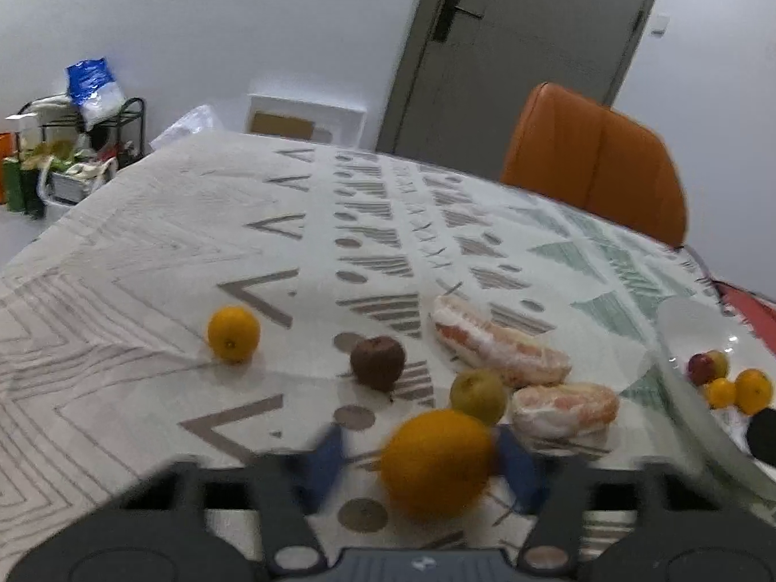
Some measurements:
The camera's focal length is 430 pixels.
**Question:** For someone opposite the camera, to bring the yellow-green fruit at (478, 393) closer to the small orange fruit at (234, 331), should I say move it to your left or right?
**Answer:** Right

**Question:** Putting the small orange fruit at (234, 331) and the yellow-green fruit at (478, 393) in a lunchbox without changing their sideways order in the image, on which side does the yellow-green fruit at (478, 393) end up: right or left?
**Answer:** Right

